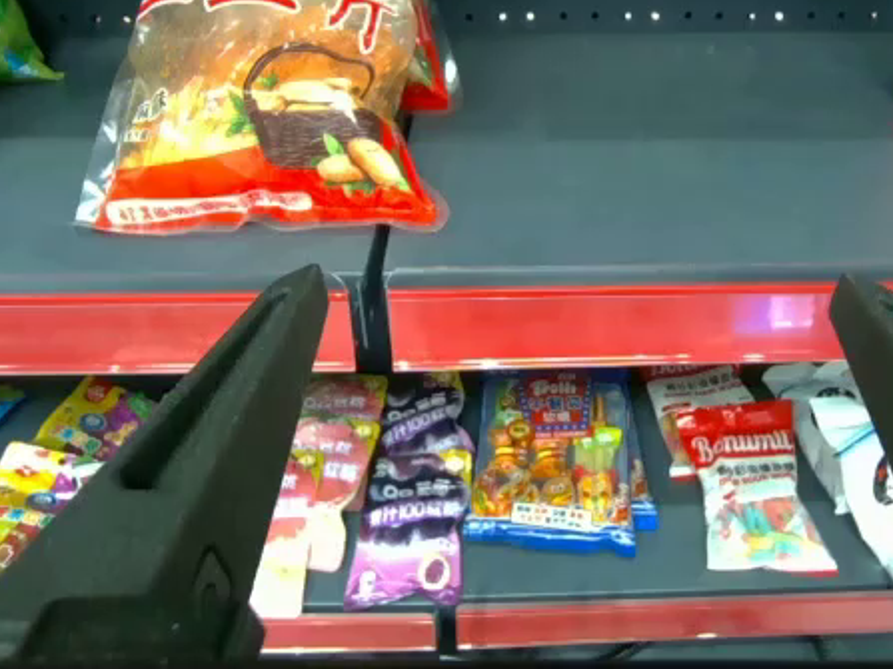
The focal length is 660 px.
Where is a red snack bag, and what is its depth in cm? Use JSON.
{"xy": [738, 436], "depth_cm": 64.7}
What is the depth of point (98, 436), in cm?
66.6
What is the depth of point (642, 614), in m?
0.566
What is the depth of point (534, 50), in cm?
46.9
